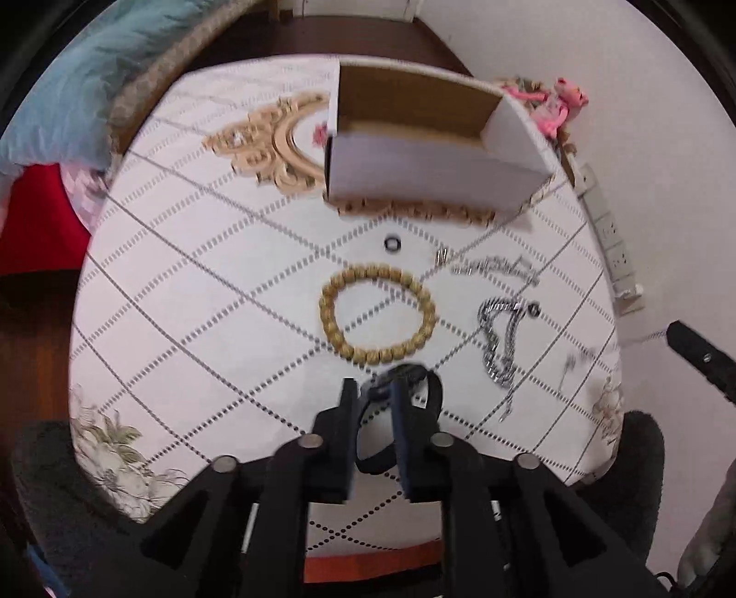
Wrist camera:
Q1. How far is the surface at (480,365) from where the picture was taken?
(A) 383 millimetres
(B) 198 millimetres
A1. B

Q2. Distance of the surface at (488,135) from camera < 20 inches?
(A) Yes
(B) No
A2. A

